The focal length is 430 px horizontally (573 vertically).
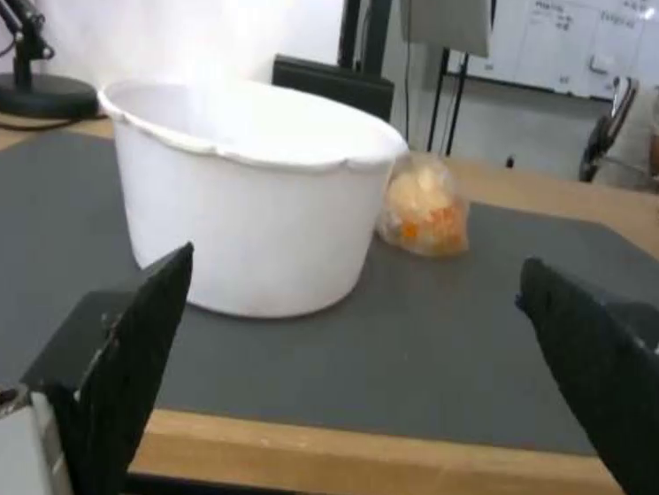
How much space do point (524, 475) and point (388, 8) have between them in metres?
0.804

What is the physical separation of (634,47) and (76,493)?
11.974 feet

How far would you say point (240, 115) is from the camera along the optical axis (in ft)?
1.402

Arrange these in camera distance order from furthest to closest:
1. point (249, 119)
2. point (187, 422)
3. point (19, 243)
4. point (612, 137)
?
point (612, 137) > point (249, 119) > point (19, 243) > point (187, 422)

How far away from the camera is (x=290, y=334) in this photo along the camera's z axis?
287 mm

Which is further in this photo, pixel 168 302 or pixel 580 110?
pixel 580 110

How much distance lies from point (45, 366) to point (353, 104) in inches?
25.89

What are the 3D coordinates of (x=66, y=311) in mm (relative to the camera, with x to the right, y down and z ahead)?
(-164, 30, 262)

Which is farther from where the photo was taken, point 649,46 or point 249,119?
point 649,46

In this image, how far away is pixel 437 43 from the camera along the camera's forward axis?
1.965 meters

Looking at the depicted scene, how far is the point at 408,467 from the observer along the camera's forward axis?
22.6 centimetres

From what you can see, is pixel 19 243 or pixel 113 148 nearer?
pixel 19 243

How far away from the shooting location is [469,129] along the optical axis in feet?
10.422

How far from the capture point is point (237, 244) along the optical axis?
26.2cm

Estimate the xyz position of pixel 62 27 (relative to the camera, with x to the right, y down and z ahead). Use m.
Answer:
(-0.477, -0.294, 0.762)

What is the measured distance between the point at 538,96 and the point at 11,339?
345.1 cm

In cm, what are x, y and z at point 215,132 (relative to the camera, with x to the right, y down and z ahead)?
(-11.1, -8.4, 42.0)

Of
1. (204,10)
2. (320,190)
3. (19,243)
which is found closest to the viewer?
(320,190)

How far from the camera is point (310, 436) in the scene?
0.738ft

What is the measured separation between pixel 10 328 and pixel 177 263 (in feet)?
0.623

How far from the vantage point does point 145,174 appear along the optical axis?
0.261 meters

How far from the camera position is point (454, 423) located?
0.248m

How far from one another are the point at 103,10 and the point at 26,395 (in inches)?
32.84
